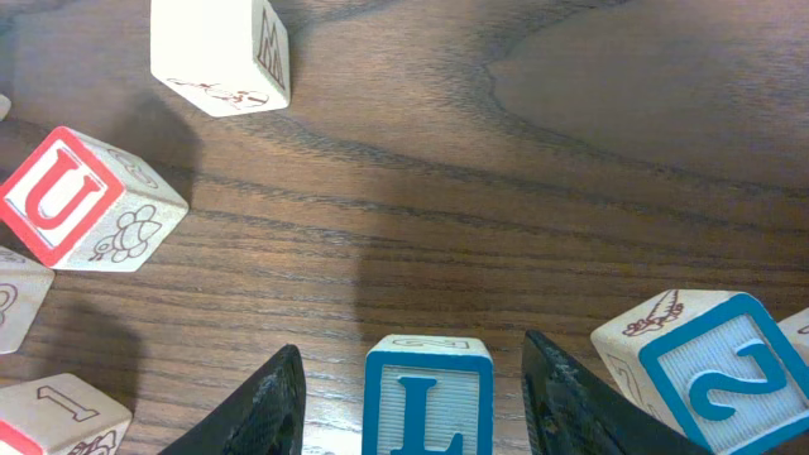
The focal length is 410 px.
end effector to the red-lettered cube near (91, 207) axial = 3.0 cm
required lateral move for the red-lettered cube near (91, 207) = left
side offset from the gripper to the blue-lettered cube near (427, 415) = 0.6 cm to the right
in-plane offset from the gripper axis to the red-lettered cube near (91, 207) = 8.4 cm to the left, 2.9 cm up
